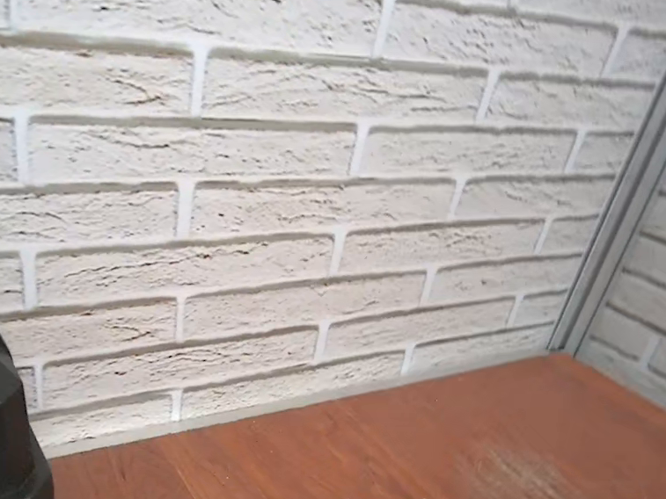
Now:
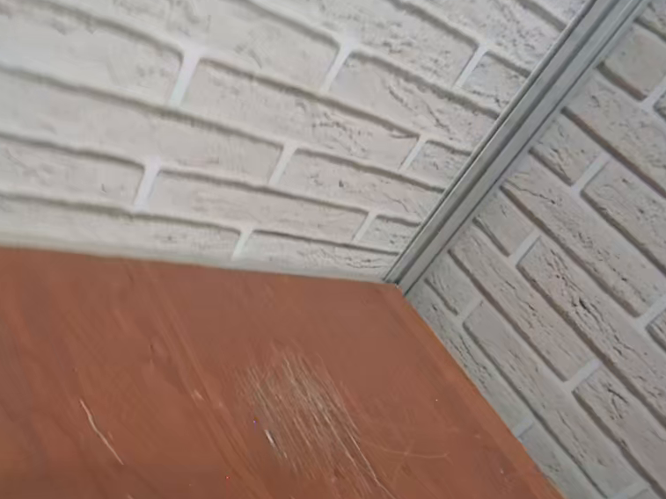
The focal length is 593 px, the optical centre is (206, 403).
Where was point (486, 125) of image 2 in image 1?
[606, 187]
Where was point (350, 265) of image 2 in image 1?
[510, 347]
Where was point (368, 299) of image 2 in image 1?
[540, 371]
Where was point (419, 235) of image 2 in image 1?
[570, 299]
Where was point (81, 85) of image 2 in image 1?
[264, 285]
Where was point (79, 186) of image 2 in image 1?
[271, 358]
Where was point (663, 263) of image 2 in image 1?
out of view
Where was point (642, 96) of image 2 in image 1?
out of view
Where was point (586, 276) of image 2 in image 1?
out of view
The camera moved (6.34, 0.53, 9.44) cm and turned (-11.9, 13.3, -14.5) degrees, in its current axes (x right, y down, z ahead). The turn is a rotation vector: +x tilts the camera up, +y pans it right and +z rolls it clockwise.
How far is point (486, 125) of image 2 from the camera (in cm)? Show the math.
In image 1: (606, 187)
Lens distortion: small, but non-square pixels can throw off triangulation
Estimated depth ≈ 70.0 cm
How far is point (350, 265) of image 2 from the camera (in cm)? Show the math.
In image 1: (510, 347)
Lens distortion: small, but non-square pixels can throw off triangulation
Estimated depth ≈ 79.2 cm
